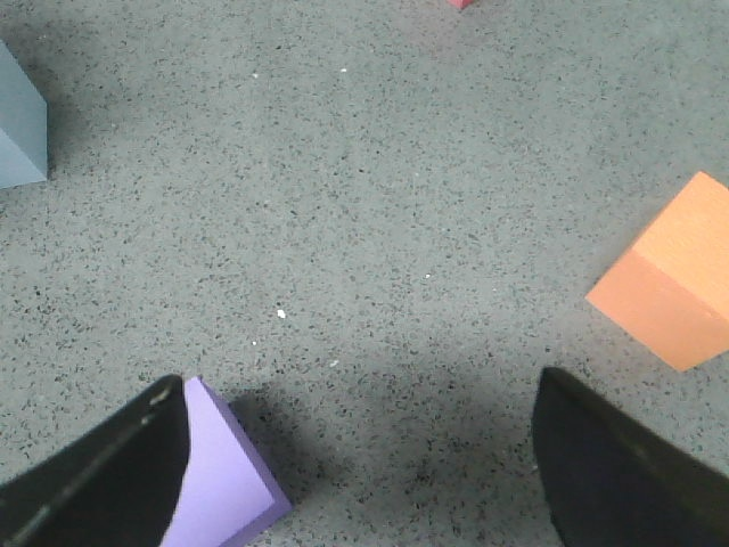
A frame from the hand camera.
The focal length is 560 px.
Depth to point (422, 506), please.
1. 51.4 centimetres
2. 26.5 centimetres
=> 2. 26.5 centimetres
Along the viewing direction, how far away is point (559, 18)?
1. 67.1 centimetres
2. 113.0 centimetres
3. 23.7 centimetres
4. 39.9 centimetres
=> 4. 39.9 centimetres
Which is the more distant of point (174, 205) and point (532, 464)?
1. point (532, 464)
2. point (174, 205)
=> 2. point (174, 205)
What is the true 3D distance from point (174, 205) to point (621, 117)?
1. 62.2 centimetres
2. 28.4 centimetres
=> 2. 28.4 centimetres
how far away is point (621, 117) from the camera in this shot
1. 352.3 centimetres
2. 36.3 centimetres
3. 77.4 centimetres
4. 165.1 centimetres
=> 2. 36.3 centimetres
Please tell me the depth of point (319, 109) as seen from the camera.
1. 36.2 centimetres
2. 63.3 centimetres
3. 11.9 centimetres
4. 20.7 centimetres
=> 1. 36.2 centimetres
